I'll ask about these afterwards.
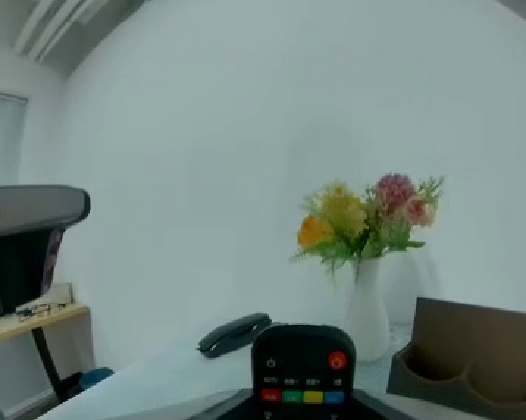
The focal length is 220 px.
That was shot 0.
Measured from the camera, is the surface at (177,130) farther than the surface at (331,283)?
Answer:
Yes.
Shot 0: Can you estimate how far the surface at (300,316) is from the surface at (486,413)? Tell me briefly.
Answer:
Roughly 0.54 meters.
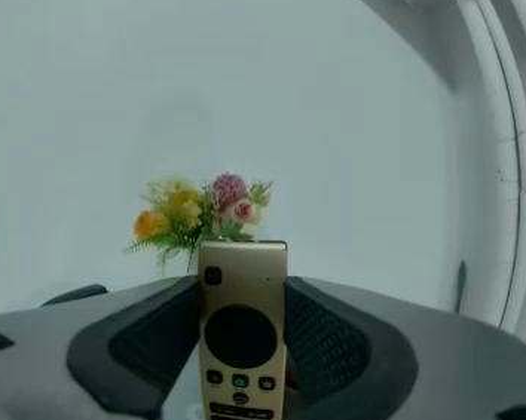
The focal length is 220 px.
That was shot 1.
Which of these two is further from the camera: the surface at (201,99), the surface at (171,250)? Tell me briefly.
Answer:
The surface at (201,99), it's more distant.
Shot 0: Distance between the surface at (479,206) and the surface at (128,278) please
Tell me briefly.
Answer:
About 1.34 meters apart.
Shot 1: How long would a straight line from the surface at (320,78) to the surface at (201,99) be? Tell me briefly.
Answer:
Best guess: 0.40 meters.
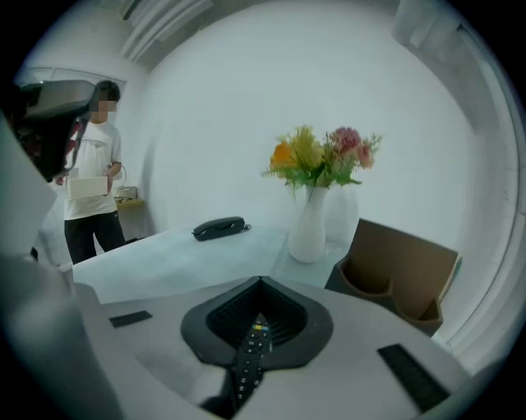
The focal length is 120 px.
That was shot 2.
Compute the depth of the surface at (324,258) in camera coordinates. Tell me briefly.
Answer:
Maybe 0.33 meters.
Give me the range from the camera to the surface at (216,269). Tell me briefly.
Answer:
0.27 meters or so.
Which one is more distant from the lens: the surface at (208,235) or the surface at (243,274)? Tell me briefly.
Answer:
I'd go with the surface at (208,235).
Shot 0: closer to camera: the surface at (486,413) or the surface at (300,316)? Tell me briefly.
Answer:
Closer: the surface at (486,413)
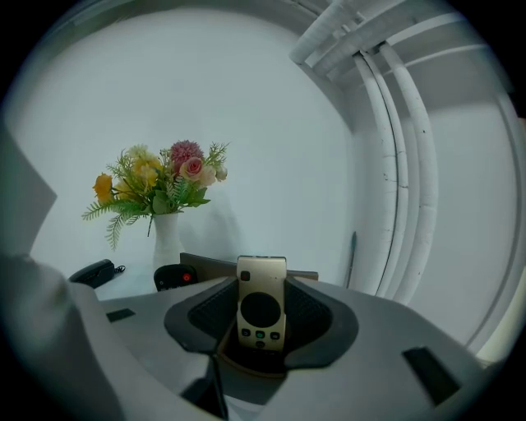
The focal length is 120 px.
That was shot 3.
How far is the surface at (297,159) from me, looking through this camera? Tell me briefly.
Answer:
0.56 meters or so.
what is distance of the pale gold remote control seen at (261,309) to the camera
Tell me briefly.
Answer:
Close to 0.09 meters.
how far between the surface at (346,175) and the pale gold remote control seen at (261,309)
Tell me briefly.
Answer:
roughly 0.89 meters
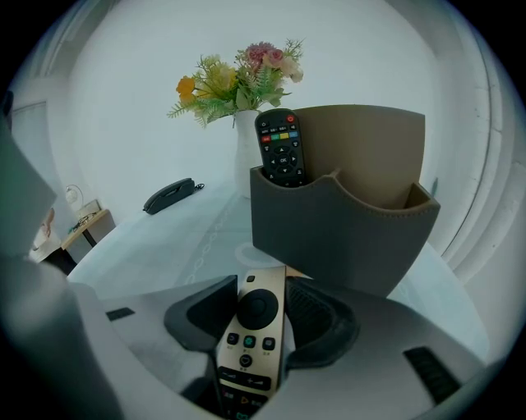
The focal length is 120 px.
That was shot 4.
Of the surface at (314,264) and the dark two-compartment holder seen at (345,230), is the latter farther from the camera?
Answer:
No.
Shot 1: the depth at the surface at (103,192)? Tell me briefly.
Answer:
Estimated at 0.57 meters.
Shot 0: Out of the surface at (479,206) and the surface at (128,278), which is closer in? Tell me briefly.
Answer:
The surface at (479,206) is closer to the camera.
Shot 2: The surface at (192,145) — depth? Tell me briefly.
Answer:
Depth: 0.64 meters.
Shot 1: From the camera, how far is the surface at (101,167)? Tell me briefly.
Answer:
Its depth is about 0.56 meters.
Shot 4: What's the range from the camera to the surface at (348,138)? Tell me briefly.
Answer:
It's 0.09 meters away.
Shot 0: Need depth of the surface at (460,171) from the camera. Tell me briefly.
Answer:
Somewhere near 0.46 meters.
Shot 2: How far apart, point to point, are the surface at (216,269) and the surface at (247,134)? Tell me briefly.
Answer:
0.56 meters
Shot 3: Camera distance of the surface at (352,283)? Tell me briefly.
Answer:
Approximately 0.78 meters.
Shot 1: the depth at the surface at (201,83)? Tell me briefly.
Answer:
Close to 0.59 meters.
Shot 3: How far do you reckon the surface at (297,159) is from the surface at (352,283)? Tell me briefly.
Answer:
The distance is about 1.01 meters.
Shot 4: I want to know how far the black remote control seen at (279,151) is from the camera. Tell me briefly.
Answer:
Around 0.12 meters.
